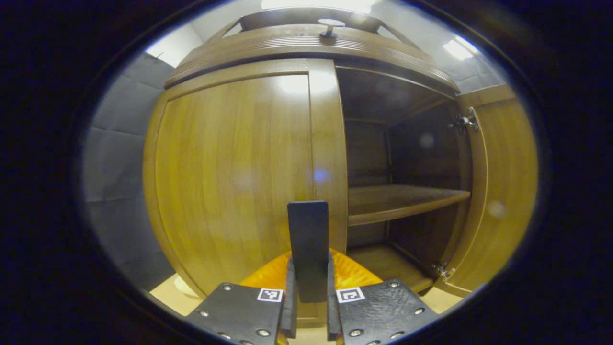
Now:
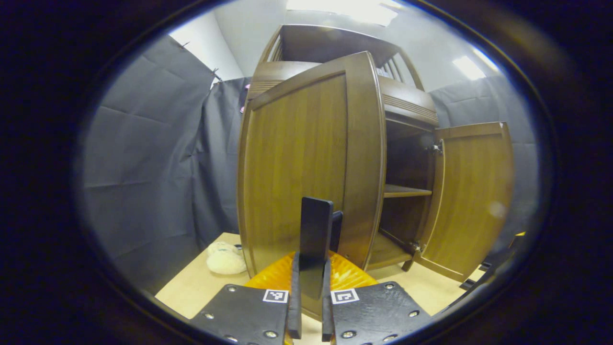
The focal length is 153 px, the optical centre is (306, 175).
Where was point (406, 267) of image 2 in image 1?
[422, 292]
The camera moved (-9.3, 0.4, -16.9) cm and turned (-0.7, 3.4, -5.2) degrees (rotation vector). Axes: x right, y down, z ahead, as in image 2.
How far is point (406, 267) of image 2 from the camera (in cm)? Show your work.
In image 1: (422, 292)
Lens distortion: too large to triangulate
Depth: about 35.2 cm
